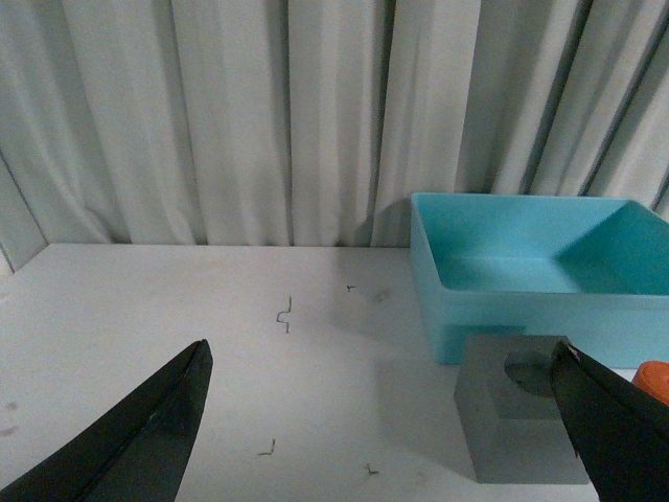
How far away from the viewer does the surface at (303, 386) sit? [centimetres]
42.3 centimetres
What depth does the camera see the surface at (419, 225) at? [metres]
0.513 metres
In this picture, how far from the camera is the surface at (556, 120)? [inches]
21.7 inches
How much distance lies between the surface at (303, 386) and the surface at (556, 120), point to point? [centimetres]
47.1 centimetres
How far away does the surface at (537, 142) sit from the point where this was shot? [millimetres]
574 millimetres
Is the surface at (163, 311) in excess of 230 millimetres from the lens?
Yes
